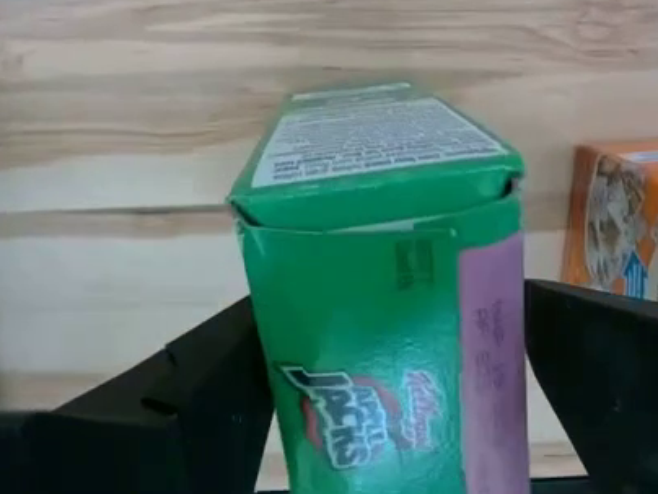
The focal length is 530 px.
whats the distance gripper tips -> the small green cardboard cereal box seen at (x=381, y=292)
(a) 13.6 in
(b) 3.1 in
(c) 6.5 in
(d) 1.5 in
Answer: d
